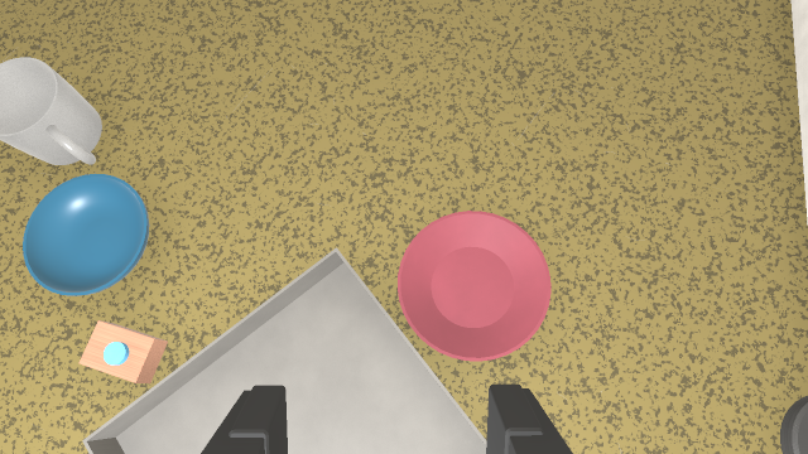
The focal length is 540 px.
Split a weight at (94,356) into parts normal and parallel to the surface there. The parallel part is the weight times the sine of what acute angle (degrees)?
About 0°.

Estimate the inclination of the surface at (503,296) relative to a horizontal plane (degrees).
About 0°.

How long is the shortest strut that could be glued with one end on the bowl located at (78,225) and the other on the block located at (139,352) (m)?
About 0.027 metres.

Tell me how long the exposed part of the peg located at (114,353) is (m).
About 0.006 metres.

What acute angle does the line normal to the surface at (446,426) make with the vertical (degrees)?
About 0°.

